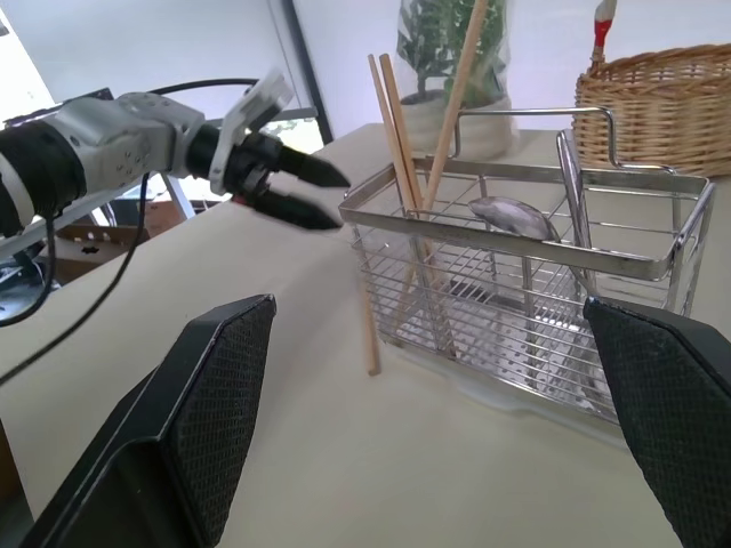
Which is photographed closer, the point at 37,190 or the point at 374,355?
the point at 37,190

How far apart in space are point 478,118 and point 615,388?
2.113 feet

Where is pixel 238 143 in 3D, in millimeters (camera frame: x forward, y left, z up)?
(349, 94, 100)

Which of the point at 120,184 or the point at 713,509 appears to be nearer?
the point at 713,509

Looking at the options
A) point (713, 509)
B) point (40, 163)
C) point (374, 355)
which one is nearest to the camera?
point (713, 509)

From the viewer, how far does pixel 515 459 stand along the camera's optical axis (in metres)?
0.28

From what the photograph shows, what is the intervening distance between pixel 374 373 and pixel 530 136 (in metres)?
0.57

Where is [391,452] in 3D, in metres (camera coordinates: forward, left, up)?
(0.301, -0.021, -0.122)

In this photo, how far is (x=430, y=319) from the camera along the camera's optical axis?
33.9 cm

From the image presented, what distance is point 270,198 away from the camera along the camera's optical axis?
37.0 centimetres

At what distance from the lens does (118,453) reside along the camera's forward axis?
0.178ft

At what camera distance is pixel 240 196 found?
1.207 ft

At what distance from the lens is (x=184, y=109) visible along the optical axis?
1.166 feet

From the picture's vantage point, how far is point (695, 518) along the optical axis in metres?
0.07

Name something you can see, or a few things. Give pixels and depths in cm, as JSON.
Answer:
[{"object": "metal spoon", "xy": [509, 218], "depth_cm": 23.0}]

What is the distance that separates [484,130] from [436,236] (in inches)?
18.63

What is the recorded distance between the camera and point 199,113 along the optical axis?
35.7 centimetres

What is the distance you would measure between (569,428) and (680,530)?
235 millimetres
